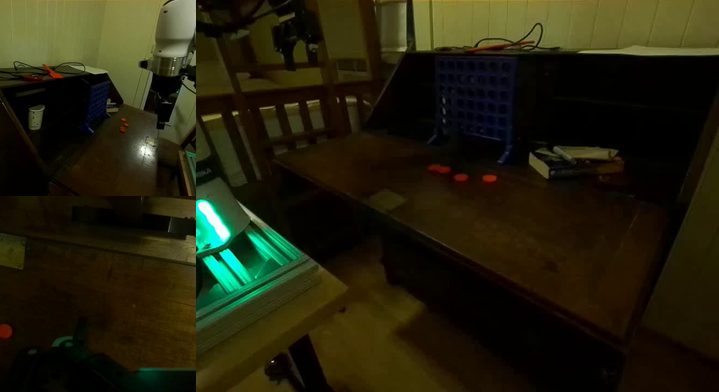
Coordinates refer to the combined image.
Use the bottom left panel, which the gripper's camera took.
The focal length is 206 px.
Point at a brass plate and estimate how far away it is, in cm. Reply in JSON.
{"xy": [7, 250], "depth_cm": 43.0}
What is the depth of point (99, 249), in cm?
39.7
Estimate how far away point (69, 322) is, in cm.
42.9
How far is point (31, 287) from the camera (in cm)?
43.2
